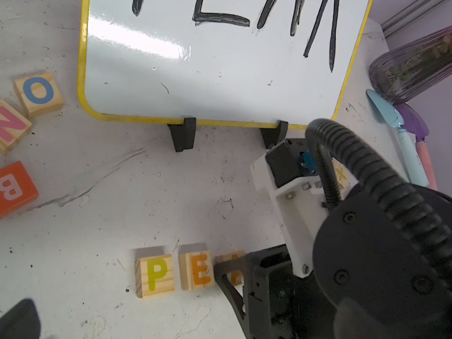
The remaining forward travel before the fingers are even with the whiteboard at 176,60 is 23 centimetres.
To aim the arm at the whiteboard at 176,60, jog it 1 centimetre left and 3 centimetres up.
